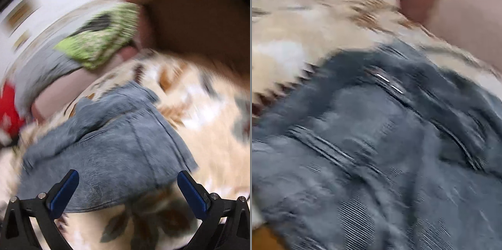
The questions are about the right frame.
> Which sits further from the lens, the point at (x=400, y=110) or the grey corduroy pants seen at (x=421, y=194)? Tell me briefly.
The point at (x=400, y=110) is deeper.
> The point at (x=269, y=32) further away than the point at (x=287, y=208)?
Yes
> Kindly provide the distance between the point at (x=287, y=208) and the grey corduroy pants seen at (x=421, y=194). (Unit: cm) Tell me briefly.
Around 8.9 centimetres, point to point.
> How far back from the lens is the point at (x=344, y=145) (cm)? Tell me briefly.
Somewhere near 21.8 centimetres.
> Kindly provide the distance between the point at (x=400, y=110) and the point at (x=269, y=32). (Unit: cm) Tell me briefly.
It comes to 15.0 centimetres.
